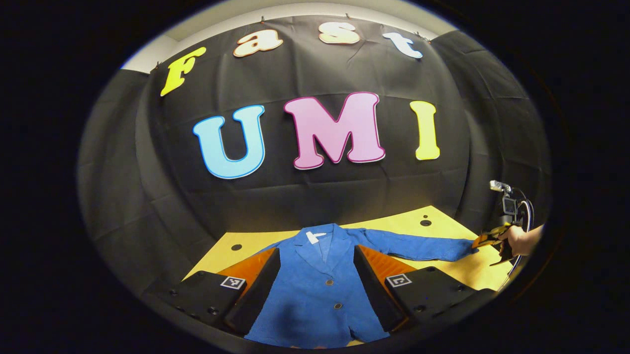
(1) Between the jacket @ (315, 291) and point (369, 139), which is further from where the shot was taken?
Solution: Point (369, 139)
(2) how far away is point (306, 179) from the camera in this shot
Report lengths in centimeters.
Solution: 62 cm
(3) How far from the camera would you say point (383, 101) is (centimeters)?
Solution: 50 cm
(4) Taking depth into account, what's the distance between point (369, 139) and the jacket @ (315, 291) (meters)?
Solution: 0.59 m
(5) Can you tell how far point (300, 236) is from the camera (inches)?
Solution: 24 in
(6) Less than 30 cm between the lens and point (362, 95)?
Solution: Nope
